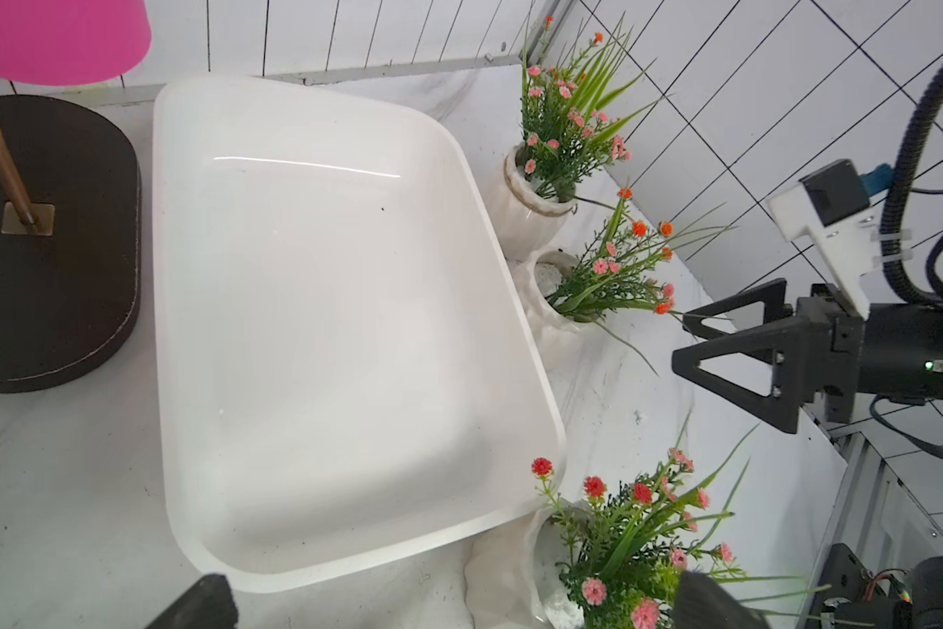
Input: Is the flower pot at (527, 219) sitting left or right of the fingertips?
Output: right
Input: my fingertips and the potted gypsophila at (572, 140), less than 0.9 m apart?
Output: yes
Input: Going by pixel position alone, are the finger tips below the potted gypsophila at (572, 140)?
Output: yes
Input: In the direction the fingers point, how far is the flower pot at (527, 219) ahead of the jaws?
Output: ~15.3 in
